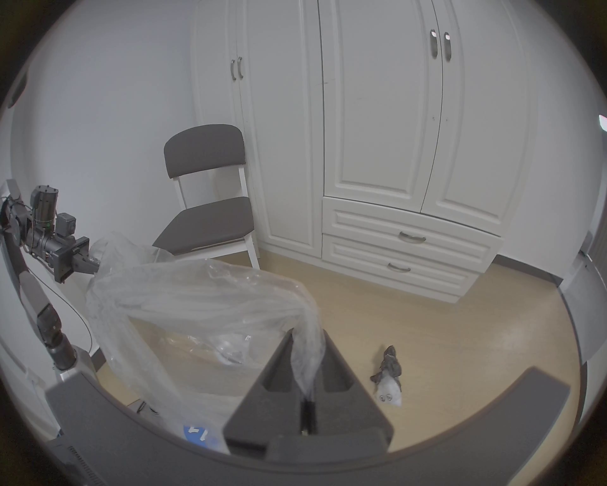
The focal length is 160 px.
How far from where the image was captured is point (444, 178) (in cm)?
43.2

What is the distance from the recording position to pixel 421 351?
0.518 meters

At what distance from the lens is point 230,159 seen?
672mm

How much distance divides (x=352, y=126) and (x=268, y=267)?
84.0cm

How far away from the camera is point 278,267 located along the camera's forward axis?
989 millimetres

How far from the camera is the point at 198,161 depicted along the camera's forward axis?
624 millimetres

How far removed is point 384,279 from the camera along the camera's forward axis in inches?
31.39

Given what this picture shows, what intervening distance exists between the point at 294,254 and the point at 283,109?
29.79 inches

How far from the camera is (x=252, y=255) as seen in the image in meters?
0.586

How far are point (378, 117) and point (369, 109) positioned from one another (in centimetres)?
4.2

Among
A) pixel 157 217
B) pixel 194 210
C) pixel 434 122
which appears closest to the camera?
pixel 434 122

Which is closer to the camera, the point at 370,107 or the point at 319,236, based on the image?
the point at 370,107

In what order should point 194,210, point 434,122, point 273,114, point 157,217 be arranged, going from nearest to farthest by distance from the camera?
point 434,122 → point 273,114 → point 194,210 → point 157,217

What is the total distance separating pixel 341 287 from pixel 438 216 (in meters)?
0.564

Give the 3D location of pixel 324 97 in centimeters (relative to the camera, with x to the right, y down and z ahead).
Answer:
(7.4, -51.5, 46.0)

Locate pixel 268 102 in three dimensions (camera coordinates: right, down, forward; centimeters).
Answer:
(-14.4, -58.6, 54.4)

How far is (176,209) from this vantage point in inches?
38.51

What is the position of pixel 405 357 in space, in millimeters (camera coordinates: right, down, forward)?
(414, 460, 513)

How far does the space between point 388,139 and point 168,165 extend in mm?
916

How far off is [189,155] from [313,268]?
0.878m

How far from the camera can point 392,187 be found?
0.544 metres

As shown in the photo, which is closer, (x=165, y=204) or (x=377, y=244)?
(x=377, y=244)
